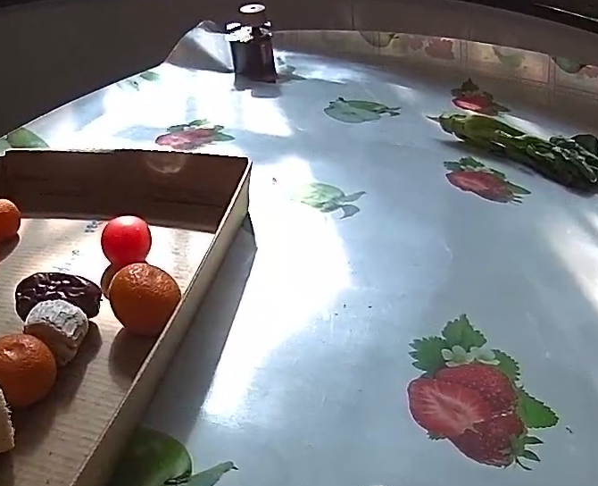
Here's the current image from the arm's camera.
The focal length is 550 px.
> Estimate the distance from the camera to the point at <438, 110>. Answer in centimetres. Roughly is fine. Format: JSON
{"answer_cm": 63}
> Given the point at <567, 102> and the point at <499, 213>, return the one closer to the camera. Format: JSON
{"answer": "point at <499, 213>"}
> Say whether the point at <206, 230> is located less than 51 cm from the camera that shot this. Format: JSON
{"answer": true}
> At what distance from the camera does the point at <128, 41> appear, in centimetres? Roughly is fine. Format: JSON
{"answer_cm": 147}
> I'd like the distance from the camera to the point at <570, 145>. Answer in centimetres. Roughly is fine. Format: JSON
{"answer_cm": 49}
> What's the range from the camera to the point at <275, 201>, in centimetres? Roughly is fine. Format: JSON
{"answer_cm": 39}
